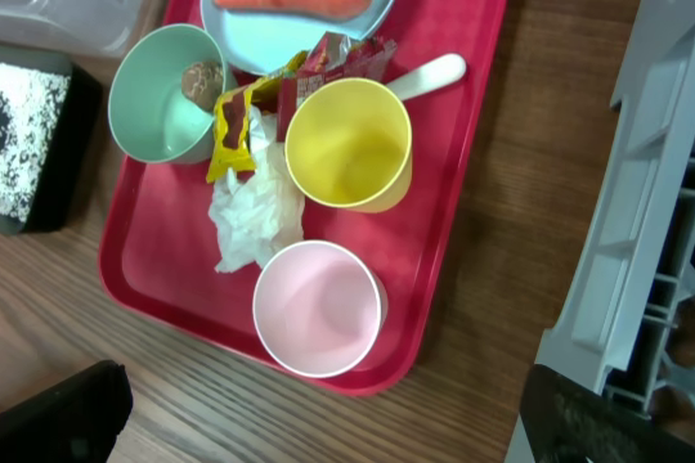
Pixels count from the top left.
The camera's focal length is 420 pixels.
**Question:** Would a leftward move of the gripper carry it toward the red tray at [152, 269]?
**Answer:** Yes.

**Question:** Left or right: which lateral move takes the gripper toward the tissue at [251, 211]?
**Answer:** left

**Question:** Would a 13 cm advance along the gripper axis move the fingertips beyond the level of the tissue at [251, 211]?
**Answer:** No.

